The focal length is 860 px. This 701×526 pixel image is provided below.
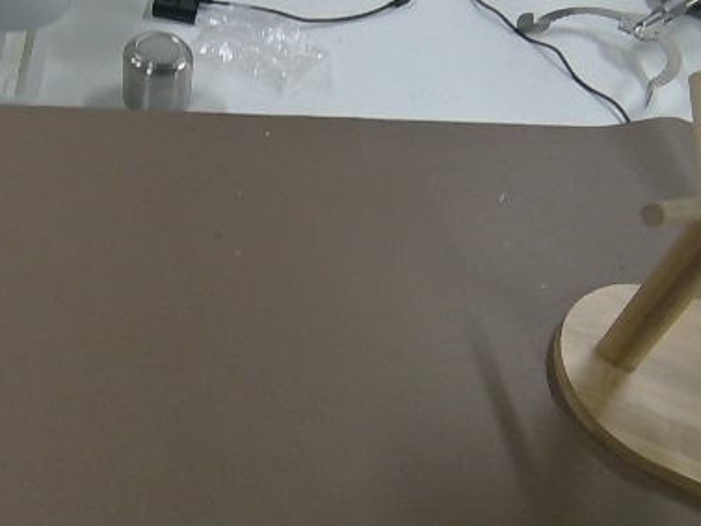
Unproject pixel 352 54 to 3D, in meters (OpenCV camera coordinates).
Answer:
(0.001, -0.178, 0.745)

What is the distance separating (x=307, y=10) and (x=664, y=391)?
0.487m

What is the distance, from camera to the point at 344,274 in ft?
1.408

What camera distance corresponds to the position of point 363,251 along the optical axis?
0.438 m

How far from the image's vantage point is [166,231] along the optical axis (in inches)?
16.92

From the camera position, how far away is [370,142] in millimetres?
480

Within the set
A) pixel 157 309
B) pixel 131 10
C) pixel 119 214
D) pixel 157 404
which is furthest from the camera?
pixel 131 10

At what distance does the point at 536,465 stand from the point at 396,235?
0.133m

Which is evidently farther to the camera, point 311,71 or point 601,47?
point 601,47

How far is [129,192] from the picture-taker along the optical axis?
0.440 meters

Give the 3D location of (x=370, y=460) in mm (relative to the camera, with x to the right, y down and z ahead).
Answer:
(9, 86, 378)

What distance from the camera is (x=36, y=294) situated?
401 mm

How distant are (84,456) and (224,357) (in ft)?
0.247

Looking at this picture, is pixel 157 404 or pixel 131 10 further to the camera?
pixel 131 10

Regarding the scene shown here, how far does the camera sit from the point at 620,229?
1.542ft

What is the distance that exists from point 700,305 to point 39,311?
0.325 meters

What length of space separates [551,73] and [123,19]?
372 mm

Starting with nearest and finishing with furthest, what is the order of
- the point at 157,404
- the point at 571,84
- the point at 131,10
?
the point at 157,404 < the point at 131,10 < the point at 571,84

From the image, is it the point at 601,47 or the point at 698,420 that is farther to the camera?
the point at 601,47

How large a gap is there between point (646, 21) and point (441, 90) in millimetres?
245

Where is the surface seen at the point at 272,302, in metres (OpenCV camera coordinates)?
(-0.038, 0.019, 0.415)

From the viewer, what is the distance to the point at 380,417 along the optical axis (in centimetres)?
38.9

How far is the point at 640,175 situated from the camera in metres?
0.494
